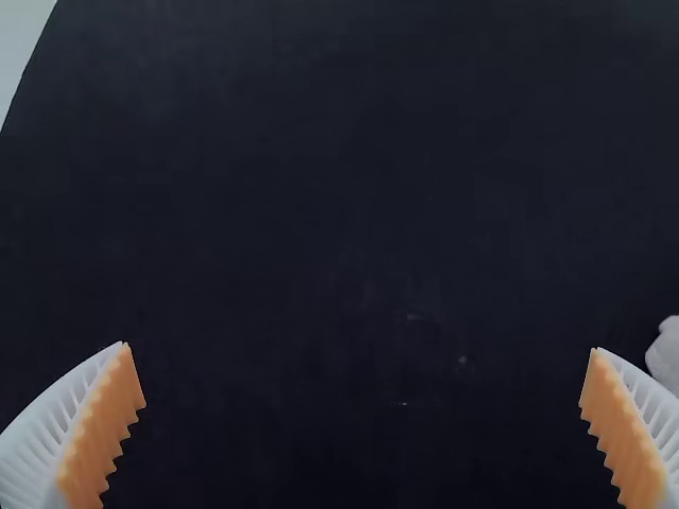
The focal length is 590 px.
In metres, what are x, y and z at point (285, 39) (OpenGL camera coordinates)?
(-0.066, 0.185, -0.445)

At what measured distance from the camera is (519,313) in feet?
0.947

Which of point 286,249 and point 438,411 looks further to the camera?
point 286,249

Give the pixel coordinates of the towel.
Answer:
(665,355)

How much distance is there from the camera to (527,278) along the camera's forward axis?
302 mm

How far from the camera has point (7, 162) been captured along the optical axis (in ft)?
1.172

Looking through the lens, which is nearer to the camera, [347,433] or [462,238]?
[347,433]

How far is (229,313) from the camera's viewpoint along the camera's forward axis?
11.21 inches

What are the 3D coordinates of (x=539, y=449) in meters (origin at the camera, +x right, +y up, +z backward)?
(0.079, -0.083, -0.243)

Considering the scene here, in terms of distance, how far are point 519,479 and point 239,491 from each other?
12.2 centimetres

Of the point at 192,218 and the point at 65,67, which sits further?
the point at 65,67

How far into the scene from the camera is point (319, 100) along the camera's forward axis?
391 mm

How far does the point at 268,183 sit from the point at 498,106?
17.3 cm

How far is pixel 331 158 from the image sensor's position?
1.162ft

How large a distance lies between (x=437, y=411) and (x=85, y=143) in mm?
299

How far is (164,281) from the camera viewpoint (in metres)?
0.295

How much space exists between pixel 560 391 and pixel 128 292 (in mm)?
226

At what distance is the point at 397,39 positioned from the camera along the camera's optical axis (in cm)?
44.7
